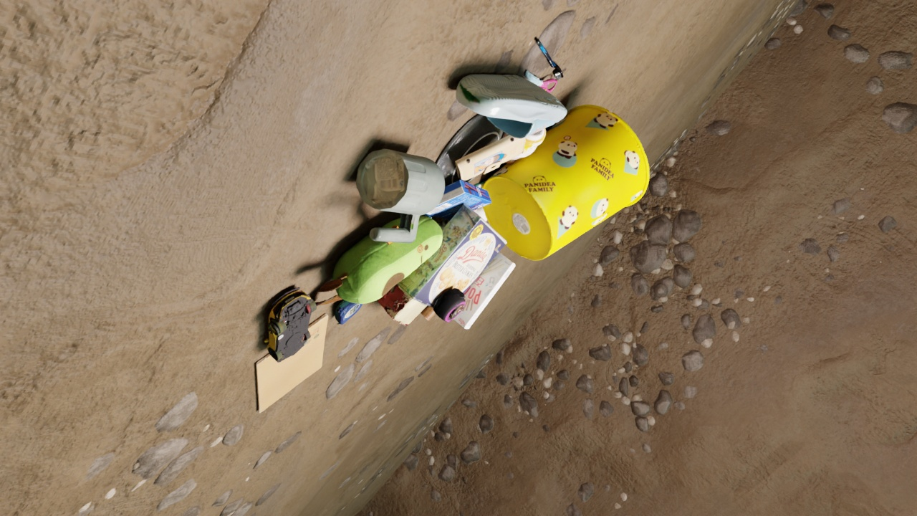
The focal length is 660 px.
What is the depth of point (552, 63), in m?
1.061
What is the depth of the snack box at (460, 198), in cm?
113.1
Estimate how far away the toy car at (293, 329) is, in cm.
99.1
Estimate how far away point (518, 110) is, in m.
0.930
